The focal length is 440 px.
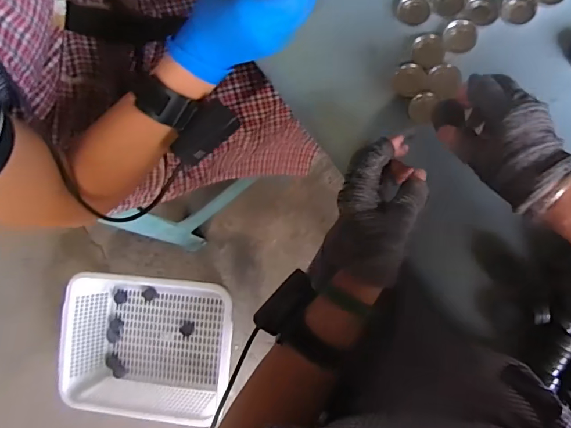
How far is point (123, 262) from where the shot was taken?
131.7 cm

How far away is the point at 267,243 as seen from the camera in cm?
120.4

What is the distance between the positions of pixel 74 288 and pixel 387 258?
3.318ft

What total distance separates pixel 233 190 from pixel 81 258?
23.04 inches

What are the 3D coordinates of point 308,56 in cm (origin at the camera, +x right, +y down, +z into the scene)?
(2.7, -17.0, 48.2)

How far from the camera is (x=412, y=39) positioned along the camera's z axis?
45.4cm

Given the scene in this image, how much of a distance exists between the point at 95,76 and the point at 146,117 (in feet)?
0.483

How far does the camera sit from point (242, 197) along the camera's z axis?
1208 millimetres

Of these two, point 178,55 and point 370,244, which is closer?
point 370,244

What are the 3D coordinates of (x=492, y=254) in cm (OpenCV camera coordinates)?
(20.3, 3.9, 41.1)

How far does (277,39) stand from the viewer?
1.366 feet

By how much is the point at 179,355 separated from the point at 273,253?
14.54 inches

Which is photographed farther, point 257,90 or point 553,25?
point 257,90

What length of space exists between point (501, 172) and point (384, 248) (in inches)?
4.50

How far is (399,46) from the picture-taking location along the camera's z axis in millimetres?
458

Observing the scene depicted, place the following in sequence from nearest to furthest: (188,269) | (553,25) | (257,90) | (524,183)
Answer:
(524,183)
(553,25)
(257,90)
(188,269)

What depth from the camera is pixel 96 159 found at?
18.05 inches

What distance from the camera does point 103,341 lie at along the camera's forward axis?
1.256 meters

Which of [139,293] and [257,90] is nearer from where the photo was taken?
[257,90]

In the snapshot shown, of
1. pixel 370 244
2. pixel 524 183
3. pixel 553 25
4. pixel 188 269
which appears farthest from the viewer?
pixel 188 269

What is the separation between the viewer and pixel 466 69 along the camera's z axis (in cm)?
43.6

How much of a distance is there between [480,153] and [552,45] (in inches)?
6.84

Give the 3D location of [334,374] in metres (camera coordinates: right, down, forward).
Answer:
(0.051, 0.162, 0.440)
